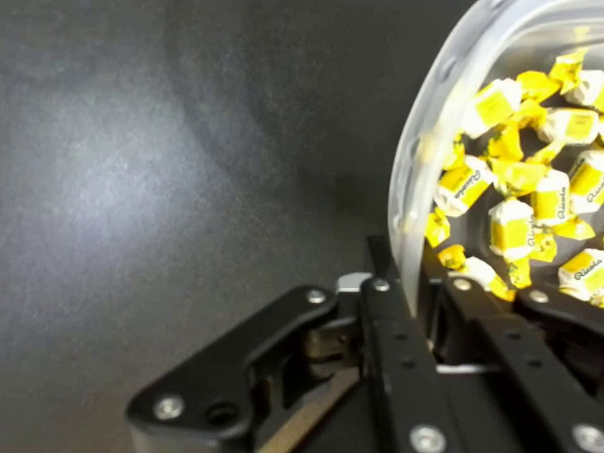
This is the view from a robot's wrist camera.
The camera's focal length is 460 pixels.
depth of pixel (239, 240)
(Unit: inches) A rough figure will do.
8 in
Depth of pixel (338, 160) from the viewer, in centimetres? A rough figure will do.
20 cm
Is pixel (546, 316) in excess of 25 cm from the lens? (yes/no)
no
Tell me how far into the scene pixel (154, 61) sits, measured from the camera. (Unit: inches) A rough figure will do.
7 in
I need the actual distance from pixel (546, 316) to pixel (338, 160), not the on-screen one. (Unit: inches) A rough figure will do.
4 in
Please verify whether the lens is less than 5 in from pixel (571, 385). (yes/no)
yes
